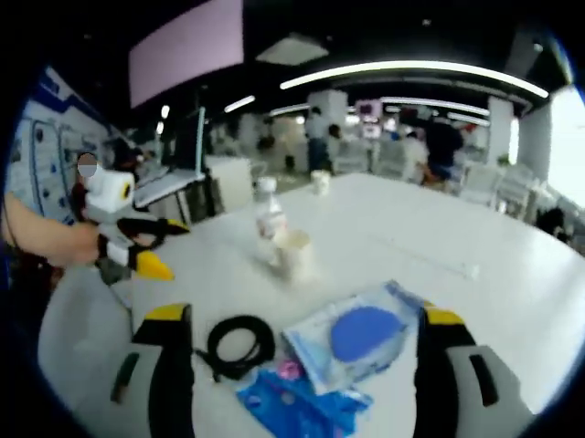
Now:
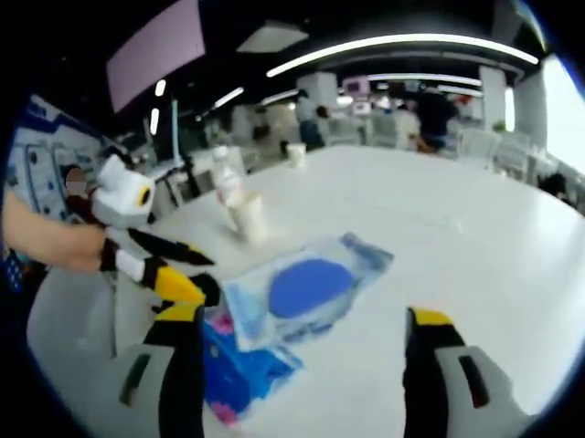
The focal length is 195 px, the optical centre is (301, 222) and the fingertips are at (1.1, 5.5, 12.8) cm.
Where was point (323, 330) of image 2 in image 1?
[382, 370]
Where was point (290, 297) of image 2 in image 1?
[350, 343]
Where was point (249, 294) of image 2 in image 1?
[312, 341]
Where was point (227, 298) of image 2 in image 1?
[294, 347]
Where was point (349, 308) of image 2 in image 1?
[401, 350]
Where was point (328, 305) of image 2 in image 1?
[383, 348]
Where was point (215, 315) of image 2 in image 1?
[278, 362]
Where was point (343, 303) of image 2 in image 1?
[395, 346]
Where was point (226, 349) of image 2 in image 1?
[306, 396]
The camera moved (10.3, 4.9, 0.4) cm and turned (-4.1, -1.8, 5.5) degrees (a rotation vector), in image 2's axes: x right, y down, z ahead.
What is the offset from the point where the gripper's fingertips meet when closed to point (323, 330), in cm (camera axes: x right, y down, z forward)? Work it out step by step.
Match in image 1: (382, 370)
Lens distortion: too large to triangulate
Estimated depth ≈ 18.4 cm
Right of the camera ≈ 2.3 cm
Down from the camera ≈ 11.5 cm
From the fingertips = (right, down, depth) − fingertips = (2.3, 11.5, 18.4) − (1.1, 5.5, 12.8) = (1.2, 6.0, 5.6) cm
Between the fingers? no
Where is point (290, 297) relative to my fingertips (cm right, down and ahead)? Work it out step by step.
Match in image 1: (350, 343)
Lens distortion: too large to triangulate
Estimated depth ≈ 22.5 cm
Right of the camera ≈ -1.4 cm
Down from the camera ≈ 9.2 cm
From the fingertips = (right, down, depth) − fingertips = (-1.4, 9.2, 22.5) − (1.1, 5.5, 12.8) = (-2.5, 3.7, 9.7) cm
Between the fingers? no
